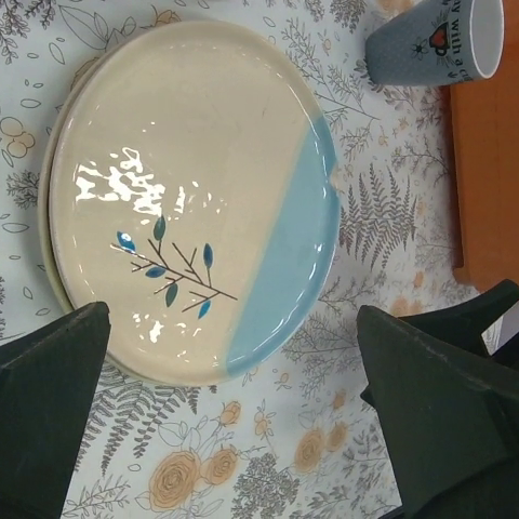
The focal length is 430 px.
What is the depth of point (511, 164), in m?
0.418
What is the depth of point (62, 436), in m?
0.112
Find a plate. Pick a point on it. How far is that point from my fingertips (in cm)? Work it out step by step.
Where the fingertips would meet: at (232, 314), depth ≈ 14.9 cm
Plate: at (195, 208), depth ≈ 24.0 cm
Ahead = object depth − fingertip depth = 24.0 − 14.9 = 9.1 cm
Right of the fingertips ≈ -2.2 cm
Down from the fingertips ≈ -4.9 cm
Total distance = √(ahead² + right² + down²) = √(9.1² + (-2.2)² + (-4.9)²) = 10.6 cm
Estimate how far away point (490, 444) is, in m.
0.072
